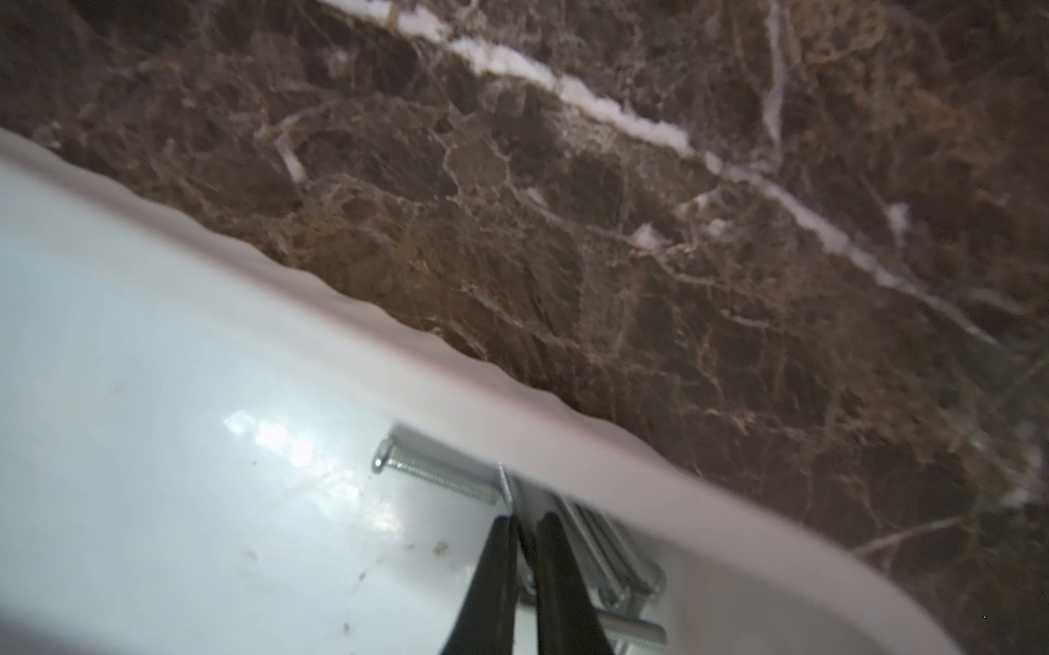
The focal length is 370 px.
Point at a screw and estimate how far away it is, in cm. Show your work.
Pixel: (395, 456)
Edges: (376, 450), (489, 504)
Span in pixels = √((489 − 376)² + (504 − 450)²) = 125 px
Real span ≈ 3.3 cm
Distance from the camera = focal length × real span / span in pixels = 370 × 3.3 / 125 = 9.8 cm
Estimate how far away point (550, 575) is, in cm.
7.3
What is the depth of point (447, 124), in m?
0.094
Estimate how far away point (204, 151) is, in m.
0.092
